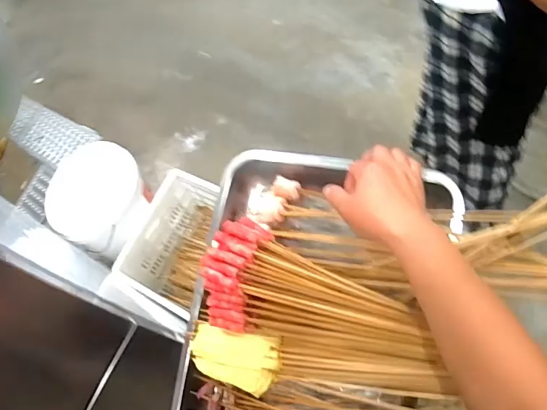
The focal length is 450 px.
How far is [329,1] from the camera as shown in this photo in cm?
198.0

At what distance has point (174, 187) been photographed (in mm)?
1377

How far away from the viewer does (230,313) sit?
1.477 feet

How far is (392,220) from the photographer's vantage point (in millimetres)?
395

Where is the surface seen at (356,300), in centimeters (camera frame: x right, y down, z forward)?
(8.1, 9.4, 42.8)

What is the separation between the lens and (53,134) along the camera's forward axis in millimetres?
1997

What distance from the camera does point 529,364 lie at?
11.21 inches

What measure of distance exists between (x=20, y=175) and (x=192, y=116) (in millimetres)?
909

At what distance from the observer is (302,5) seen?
200.8cm

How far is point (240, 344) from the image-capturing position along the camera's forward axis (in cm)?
45.6

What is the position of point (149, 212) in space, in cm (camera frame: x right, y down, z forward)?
(-38.0, 1.9, 133.7)

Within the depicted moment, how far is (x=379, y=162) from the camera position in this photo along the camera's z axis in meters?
0.45

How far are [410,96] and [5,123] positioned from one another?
6.730 feet

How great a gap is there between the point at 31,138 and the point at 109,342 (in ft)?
6.03

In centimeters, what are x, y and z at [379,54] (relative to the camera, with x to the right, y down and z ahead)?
(43.0, -63.9, 177.4)

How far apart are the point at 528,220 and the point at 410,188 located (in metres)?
0.13
